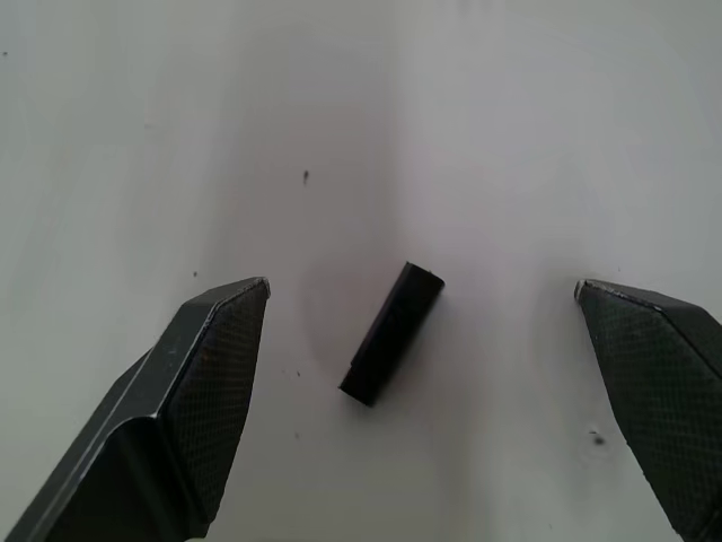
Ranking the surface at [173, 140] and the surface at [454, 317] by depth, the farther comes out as the surface at [173, 140].
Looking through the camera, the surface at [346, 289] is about 111mm away.
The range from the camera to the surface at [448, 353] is 106mm.
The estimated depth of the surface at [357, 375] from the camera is 104mm.
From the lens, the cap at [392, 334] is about 106mm away.
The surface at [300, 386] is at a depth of 105mm.
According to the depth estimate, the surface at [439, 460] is 101mm from the camera.
